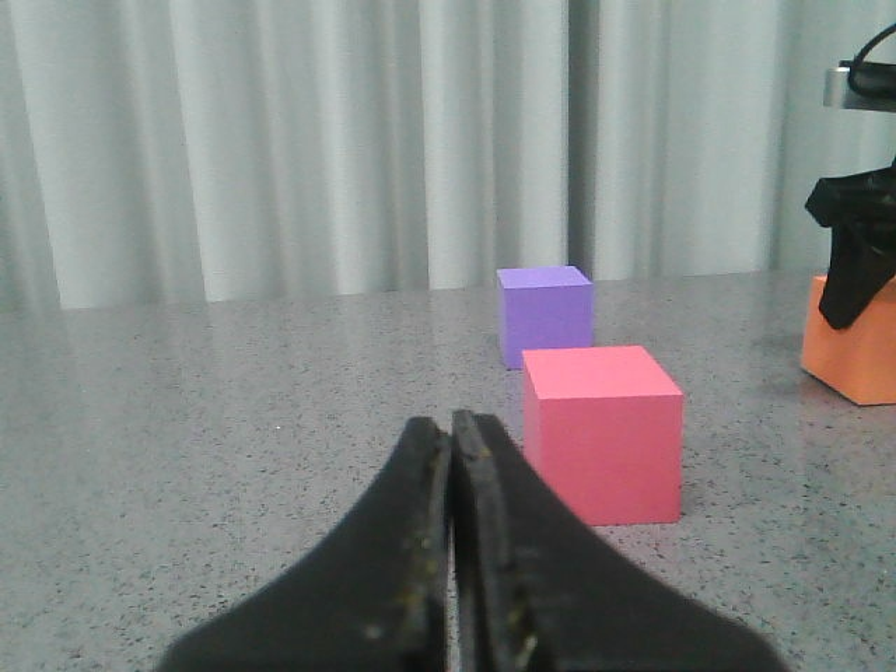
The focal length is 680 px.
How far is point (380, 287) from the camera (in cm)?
73.9
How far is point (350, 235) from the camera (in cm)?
70.8
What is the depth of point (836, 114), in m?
0.712
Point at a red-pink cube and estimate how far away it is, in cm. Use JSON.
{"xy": [602, 436], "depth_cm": 29.0}
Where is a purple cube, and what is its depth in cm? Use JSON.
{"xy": [545, 315], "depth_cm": 47.6}
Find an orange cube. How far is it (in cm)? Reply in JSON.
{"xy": [854, 352], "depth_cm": 40.2}
